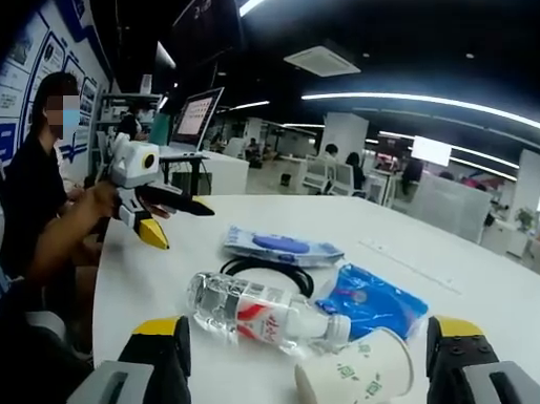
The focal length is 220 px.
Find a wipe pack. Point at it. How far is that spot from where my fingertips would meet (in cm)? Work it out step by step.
Where the fingertips would meet: at (322, 312), depth ≈ 12.8 cm
Wipe pack: at (249, 243), depth ≈ 37.1 cm
Forward = object depth − fingertip depth = 37.1 − 12.8 = 24.3 cm
Right of the fingertips ≈ -10.4 cm
Down from the fingertips ≈ -1.7 cm
Distance = √(forward² + right² + down²) = √(24.3² + (-10.4)² + (-1.7)²) = 26.5 cm
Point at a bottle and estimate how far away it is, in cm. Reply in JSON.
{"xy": [231, 305], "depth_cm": 19.8}
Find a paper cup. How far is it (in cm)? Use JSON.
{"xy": [371, 371], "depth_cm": 13.2}
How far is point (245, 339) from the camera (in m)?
0.212
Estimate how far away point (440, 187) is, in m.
1.085
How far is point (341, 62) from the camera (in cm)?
276.5
